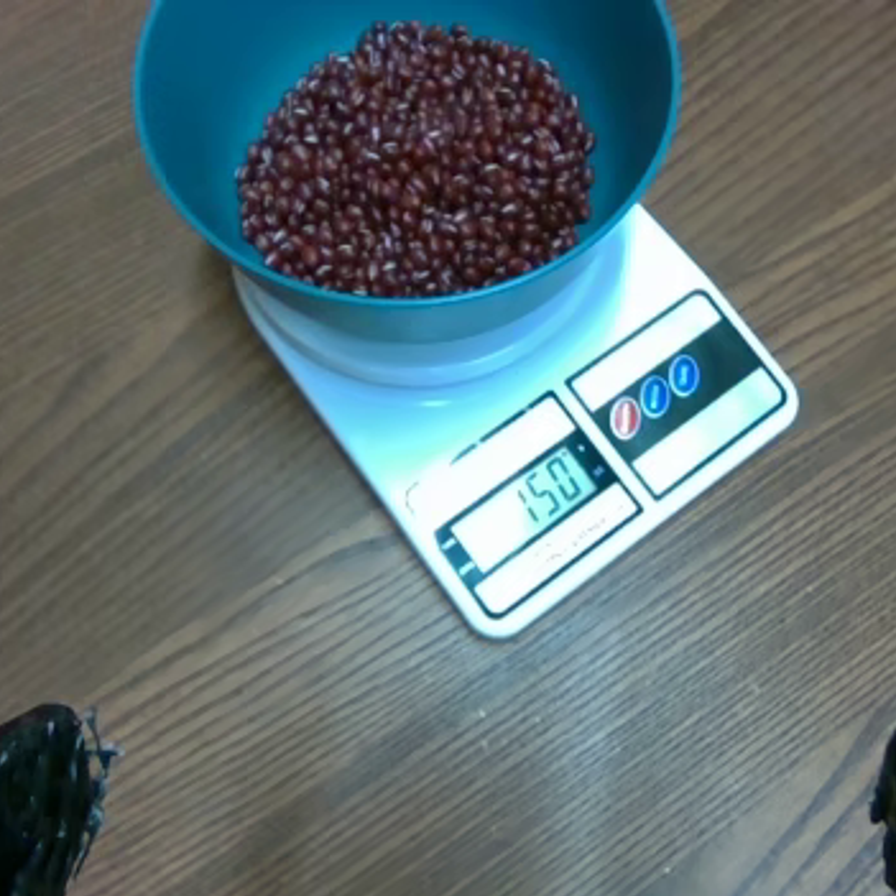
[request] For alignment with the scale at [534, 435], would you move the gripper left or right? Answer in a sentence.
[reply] To line up with the scale, the gripper must shift right.
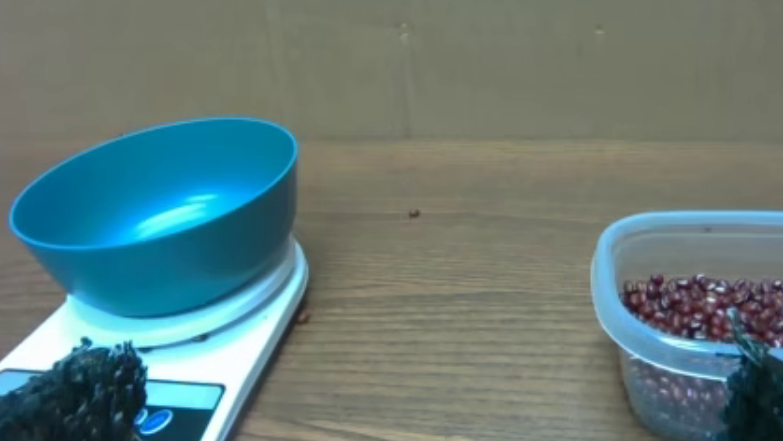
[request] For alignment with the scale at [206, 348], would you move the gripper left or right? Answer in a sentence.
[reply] To line up with the scale, the gripper must shift left.
